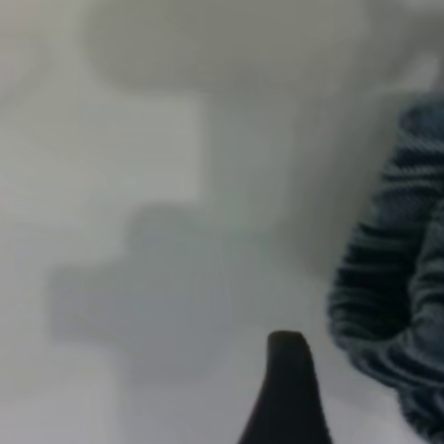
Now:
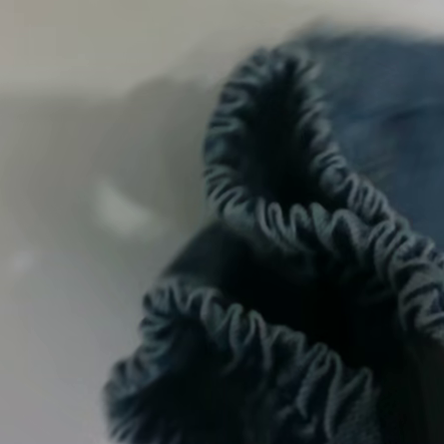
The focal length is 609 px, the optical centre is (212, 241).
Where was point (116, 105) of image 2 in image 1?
out of view
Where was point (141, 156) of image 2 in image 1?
out of view
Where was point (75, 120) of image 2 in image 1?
out of view
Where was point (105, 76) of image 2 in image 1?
out of view
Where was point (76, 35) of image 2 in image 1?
out of view
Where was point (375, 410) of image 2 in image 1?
moved
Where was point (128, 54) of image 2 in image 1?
out of view
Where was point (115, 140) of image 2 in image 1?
out of view
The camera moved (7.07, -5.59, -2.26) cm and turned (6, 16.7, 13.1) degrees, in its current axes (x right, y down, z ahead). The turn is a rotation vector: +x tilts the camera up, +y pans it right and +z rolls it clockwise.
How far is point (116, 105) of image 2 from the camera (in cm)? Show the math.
Same point in image 1: out of view, so can't triangulate
Estimated depth ~ 22.2 cm
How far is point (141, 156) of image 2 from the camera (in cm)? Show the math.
Same point in image 1: out of view, so can't triangulate
Estimated depth ~ 22.6 cm
